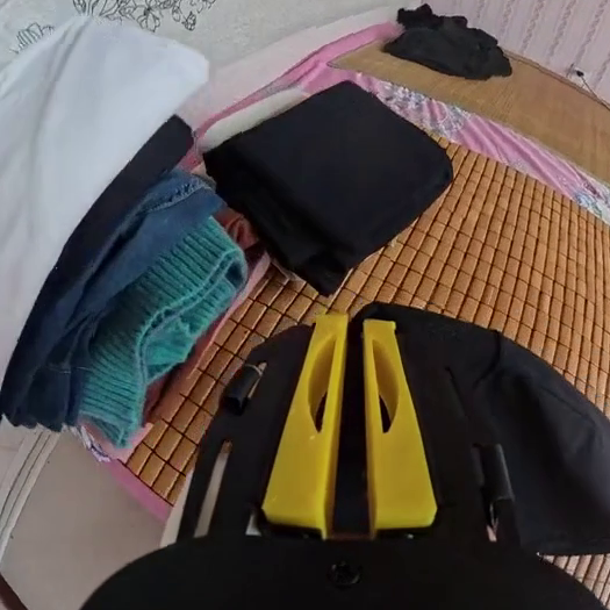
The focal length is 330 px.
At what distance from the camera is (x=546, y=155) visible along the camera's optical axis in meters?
0.743

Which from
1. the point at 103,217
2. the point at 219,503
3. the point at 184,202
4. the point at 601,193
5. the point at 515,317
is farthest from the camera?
the point at 601,193

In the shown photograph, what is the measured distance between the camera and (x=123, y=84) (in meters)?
0.184

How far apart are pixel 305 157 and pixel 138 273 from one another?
0.787 ft

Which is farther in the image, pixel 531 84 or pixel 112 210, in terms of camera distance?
pixel 531 84

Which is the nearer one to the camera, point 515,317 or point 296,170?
point 296,170

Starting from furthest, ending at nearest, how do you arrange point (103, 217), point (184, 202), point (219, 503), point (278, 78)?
1. point (278, 78)
2. point (184, 202)
3. point (103, 217)
4. point (219, 503)

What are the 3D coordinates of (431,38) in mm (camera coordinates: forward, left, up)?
(1010, -468, 1098)

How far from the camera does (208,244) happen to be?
331mm

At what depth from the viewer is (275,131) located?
1.295ft

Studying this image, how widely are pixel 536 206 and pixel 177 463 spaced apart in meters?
0.886

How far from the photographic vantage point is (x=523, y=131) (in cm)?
80.2

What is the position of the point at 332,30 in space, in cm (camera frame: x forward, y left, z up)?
(97.5, -6.3, 102.4)

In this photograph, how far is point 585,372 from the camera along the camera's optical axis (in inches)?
17.26

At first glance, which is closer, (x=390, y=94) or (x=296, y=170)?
(x=296, y=170)

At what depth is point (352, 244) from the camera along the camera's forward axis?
14.91 inches

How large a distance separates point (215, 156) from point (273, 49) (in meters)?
0.703

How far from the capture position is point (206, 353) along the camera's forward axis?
1.611ft

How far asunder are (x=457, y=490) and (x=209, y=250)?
1.030ft

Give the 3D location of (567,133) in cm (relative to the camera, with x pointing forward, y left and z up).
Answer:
(83.0, -91.2, 63.9)

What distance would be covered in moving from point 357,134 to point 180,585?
0.506 metres

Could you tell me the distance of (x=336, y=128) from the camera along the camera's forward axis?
43.2 centimetres

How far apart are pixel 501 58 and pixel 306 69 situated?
0.942 metres
